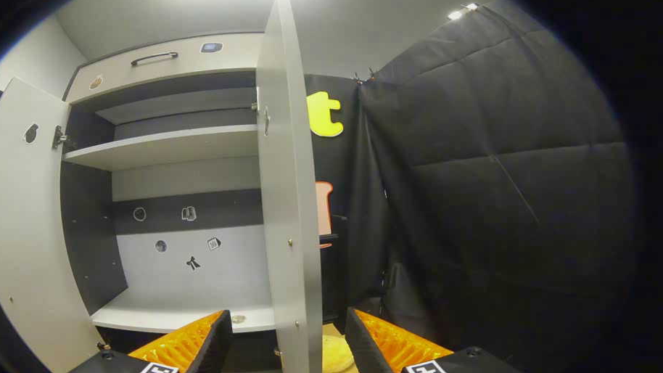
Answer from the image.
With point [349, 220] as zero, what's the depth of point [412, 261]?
-0.139 metres
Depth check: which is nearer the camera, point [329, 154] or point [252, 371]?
Point [252, 371]
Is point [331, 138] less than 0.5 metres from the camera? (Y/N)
N
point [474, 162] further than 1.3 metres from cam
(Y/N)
N
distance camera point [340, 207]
1.000 metres
